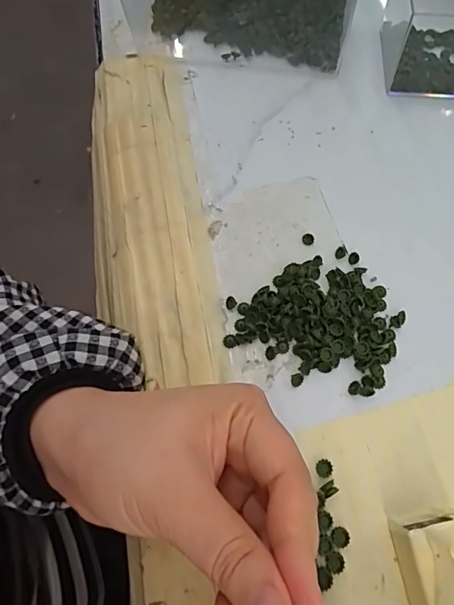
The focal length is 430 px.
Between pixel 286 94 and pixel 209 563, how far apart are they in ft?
1.028

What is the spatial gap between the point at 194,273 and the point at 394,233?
0.139 meters

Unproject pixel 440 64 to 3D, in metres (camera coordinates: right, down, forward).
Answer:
(0.178, -0.198, 0.323)

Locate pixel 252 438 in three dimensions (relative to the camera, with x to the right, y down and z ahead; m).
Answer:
(0.011, 0.053, 0.180)

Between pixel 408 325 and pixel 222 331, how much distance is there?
0.115 meters

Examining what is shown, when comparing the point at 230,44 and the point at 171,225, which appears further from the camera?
the point at 230,44

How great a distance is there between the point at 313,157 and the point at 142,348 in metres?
0.182

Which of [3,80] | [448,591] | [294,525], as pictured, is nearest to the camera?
[294,525]

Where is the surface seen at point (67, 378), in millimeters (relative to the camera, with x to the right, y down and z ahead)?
(-74, 34, 217)

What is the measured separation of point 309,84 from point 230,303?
198 mm

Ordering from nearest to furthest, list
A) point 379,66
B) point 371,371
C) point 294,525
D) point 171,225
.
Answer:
point 294,525
point 371,371
point 171,225
point 379,66

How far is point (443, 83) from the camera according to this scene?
314 millimetres

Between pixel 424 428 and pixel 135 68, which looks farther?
pixel 135 68

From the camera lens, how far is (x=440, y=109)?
0.310 metres

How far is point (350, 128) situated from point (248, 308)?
167 millimetres

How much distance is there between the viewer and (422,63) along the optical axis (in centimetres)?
32.3

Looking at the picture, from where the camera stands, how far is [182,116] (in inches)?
12.99

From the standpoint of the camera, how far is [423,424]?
0.794 feet

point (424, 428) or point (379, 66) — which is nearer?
point (424, 428)

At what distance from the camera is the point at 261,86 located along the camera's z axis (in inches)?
13.21

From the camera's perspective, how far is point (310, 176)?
0.304m

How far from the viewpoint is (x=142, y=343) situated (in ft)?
0.863

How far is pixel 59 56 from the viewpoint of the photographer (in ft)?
3.954
